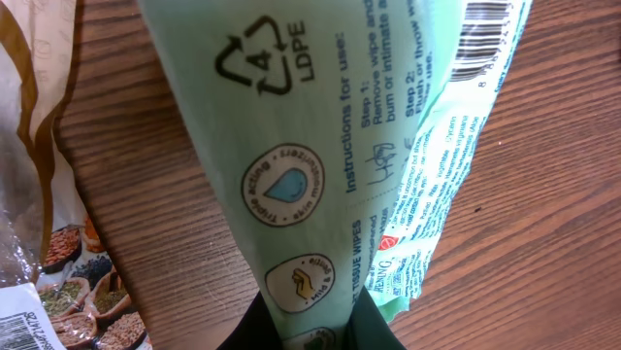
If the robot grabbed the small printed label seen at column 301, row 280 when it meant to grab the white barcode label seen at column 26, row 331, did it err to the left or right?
right
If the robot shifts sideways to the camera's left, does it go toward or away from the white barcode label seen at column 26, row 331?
toward
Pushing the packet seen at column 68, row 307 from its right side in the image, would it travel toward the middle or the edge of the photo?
the edge
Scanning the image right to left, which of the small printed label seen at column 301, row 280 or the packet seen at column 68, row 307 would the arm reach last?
the packet
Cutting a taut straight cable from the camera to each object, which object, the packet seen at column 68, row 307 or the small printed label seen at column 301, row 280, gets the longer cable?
the packet
